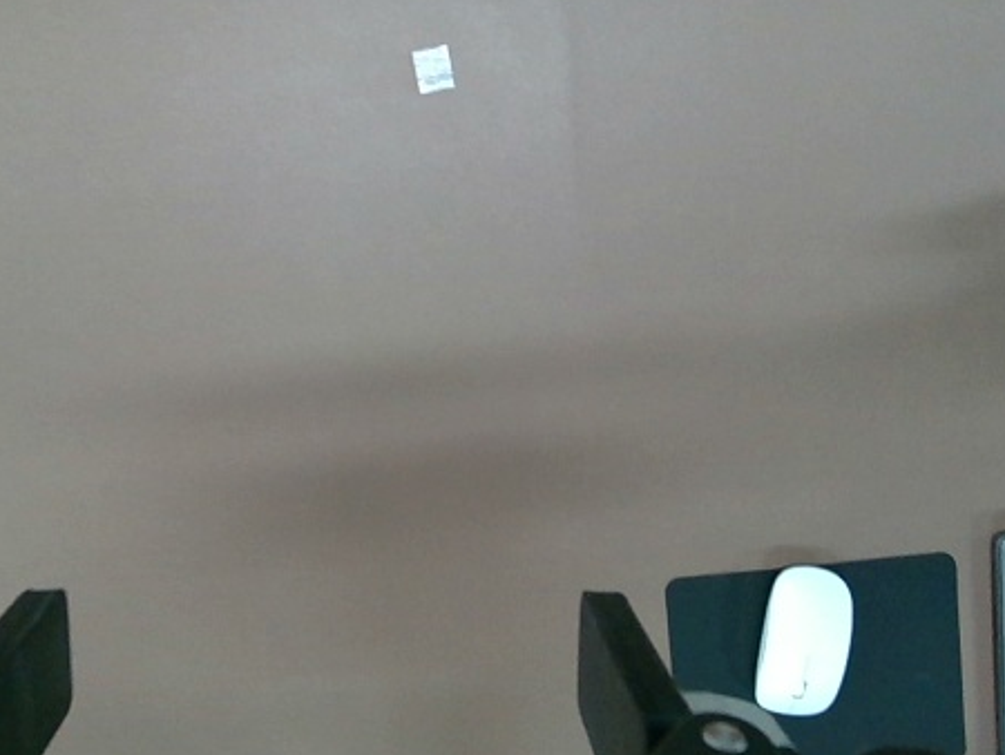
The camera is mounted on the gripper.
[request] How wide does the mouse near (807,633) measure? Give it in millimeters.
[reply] Maybe 62 millimeters.
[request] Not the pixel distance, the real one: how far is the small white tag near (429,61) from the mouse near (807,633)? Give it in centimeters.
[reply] Close to 49.0 centimeters.
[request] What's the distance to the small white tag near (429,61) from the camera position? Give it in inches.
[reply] I'd say 23.4 inches.
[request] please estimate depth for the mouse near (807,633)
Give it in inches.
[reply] It's 24.4 inches away.
